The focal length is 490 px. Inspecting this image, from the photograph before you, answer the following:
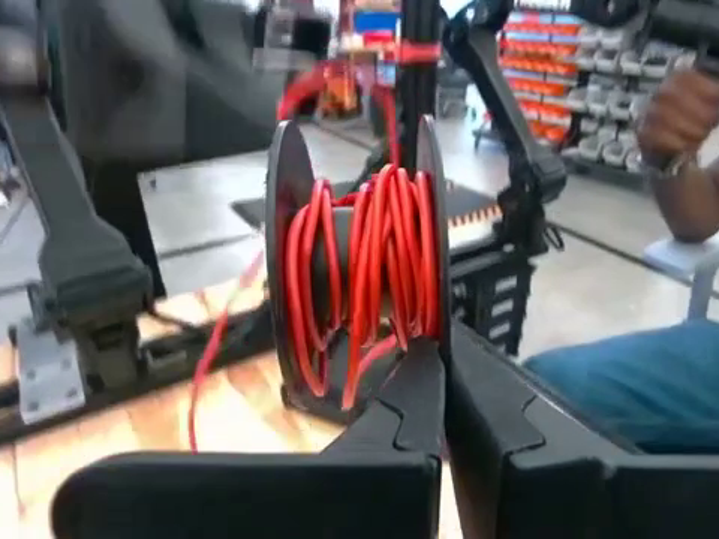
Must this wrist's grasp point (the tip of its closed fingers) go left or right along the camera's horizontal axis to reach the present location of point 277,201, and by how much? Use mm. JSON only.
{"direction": "left", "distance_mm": 37}

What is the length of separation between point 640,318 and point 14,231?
3249mm

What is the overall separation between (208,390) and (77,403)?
0.12 m

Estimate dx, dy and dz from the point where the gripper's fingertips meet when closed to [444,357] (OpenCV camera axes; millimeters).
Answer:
(-3, -3, -17)

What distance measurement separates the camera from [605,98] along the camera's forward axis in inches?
130.76

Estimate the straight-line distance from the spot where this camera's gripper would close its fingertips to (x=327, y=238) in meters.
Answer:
0.04

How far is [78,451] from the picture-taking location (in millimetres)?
459

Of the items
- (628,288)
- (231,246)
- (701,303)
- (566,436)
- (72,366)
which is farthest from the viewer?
(231,246)

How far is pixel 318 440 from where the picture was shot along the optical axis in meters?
0.46

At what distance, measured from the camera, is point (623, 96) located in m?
3.23

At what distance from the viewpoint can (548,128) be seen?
12.104ft

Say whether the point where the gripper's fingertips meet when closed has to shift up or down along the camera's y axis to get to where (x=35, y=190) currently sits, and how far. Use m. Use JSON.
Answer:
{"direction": "up", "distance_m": 0.089}

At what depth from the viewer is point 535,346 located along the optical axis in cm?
183.1

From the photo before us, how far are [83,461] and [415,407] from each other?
1.570 ft

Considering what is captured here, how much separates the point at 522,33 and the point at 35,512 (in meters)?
4.10

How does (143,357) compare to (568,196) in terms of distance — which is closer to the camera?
(143,357)

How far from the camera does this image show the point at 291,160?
4.72 inches

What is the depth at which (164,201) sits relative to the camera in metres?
3.25

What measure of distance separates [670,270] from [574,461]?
0.89 meters

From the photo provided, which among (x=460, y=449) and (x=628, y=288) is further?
(x=628, y=288)

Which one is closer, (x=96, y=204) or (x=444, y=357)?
(x=444, y=357)

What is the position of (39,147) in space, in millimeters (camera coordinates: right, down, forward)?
(-284, -109, 456)

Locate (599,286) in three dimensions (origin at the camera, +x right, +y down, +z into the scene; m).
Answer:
(1.141, 0.082, 2.209)

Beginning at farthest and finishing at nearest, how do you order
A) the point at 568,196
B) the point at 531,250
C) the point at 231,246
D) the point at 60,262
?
the point at 568,196 → the point at 231,246 → the point at 531,250 → the point at 60,262

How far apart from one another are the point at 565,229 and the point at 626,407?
7.765ft

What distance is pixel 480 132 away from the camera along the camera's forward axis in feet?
14.79

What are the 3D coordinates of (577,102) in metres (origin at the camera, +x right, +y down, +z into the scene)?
(1.619, -1.240, 3.475)
